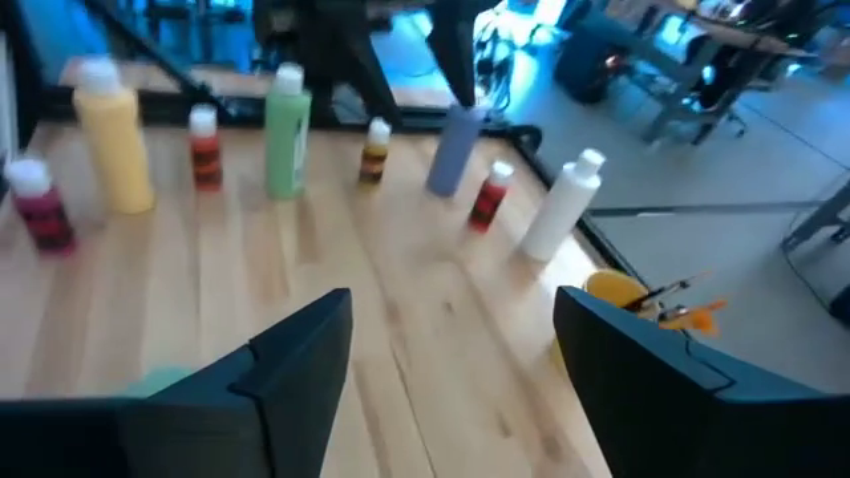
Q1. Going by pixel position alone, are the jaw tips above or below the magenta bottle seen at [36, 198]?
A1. Below.

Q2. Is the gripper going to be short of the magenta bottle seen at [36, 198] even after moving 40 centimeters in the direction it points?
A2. No.

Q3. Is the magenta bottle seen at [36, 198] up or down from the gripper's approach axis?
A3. Down.

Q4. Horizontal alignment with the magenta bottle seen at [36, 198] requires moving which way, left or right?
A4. Left.

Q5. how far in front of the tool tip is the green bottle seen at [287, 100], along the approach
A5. 40.7 centimeters.

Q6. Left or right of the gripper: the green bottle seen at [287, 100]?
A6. Left.

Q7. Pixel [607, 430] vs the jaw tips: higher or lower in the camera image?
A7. Lower.

